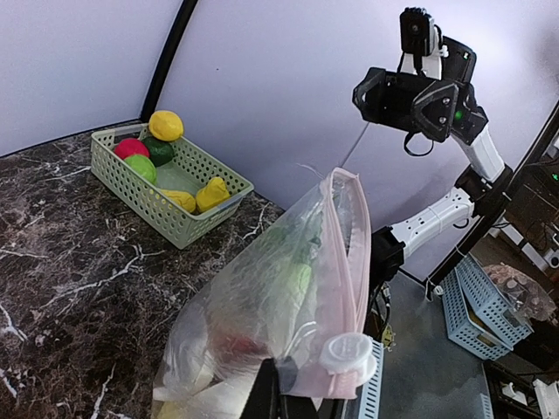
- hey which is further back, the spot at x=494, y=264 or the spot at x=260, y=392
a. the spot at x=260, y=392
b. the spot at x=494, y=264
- b. the spot at x=494, y=264
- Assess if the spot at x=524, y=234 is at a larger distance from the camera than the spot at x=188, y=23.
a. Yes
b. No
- b. No
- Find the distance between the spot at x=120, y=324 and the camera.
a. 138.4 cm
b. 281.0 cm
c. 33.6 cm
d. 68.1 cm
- c. 33.6 cm
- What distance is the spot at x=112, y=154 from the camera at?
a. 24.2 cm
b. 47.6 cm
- b. 47.6 cm
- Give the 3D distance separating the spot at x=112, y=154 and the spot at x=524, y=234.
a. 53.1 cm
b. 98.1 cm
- b. 98.1 cm
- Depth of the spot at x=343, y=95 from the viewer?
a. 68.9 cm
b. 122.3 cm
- a. 68.9 cm
